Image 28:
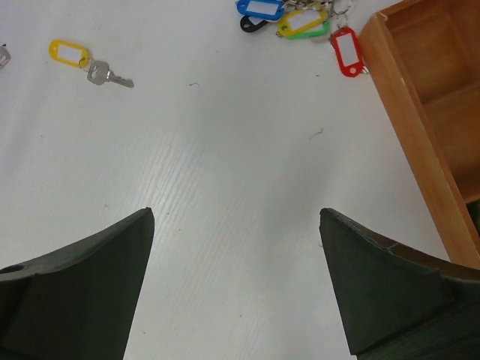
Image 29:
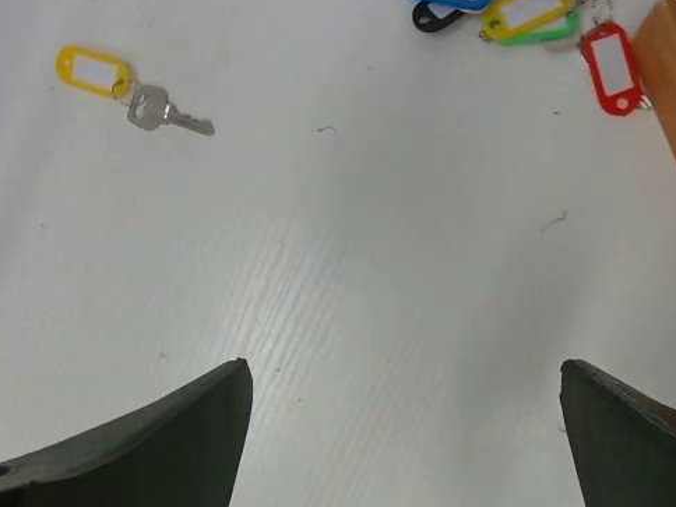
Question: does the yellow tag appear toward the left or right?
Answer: Left

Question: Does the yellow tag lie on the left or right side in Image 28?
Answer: Left

